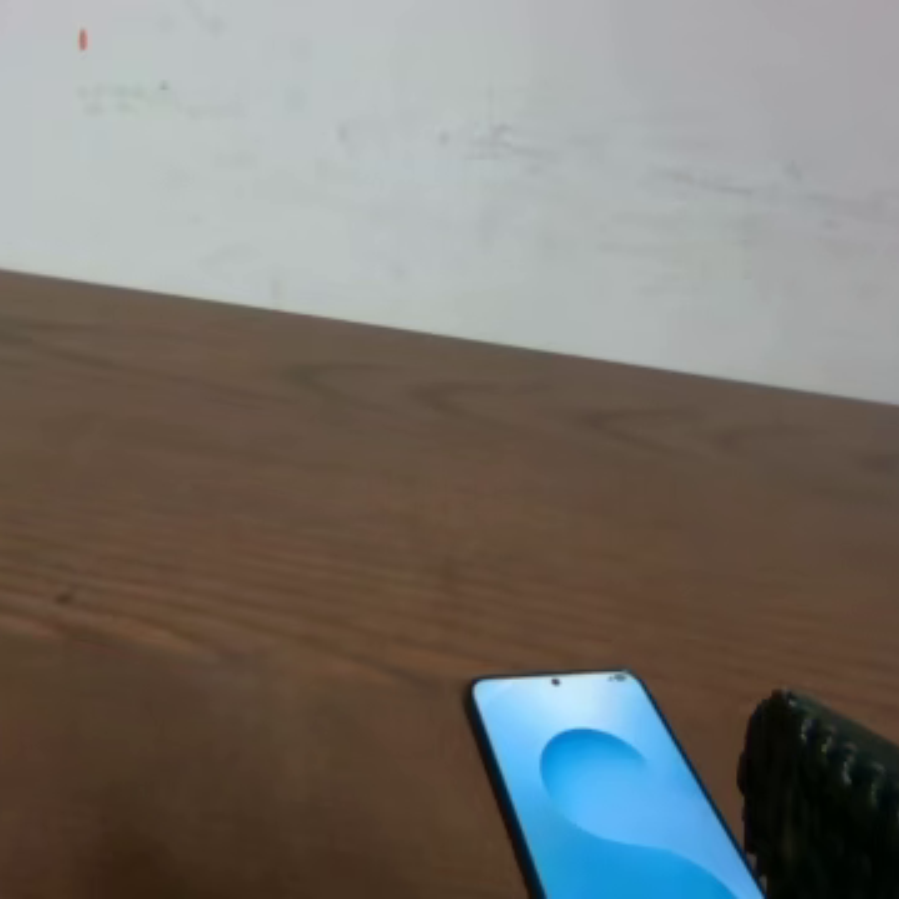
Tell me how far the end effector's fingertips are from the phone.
21.6cm
